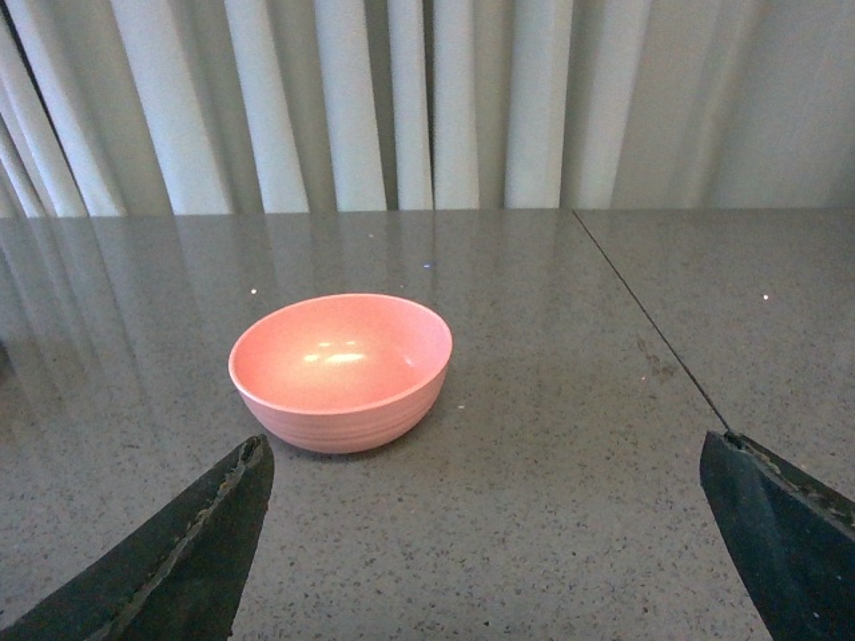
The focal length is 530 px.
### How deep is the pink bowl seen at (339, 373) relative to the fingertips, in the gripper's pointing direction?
23.6 centimetres

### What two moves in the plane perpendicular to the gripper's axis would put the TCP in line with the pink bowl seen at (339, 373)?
7.2 centimetres to the left, 14.9 centimetres down

